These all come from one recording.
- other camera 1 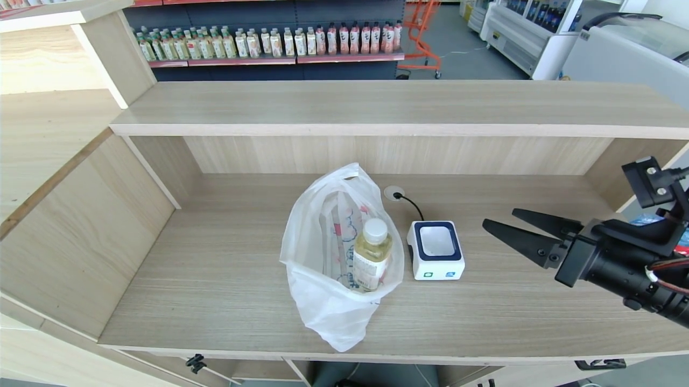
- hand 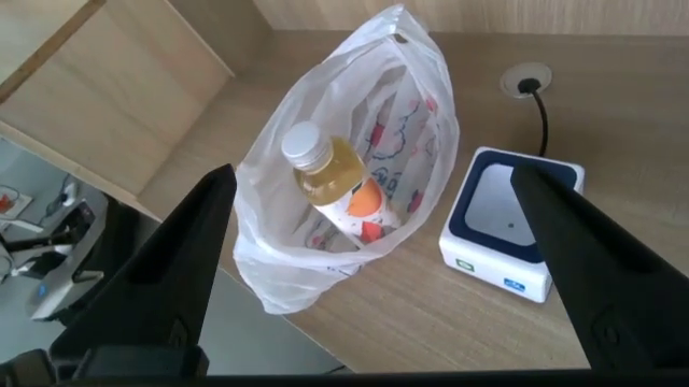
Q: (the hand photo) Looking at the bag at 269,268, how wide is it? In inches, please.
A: 12.6 in
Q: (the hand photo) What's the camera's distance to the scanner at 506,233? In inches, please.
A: 11.8 in
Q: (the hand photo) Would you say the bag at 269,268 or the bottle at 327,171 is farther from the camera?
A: the bag
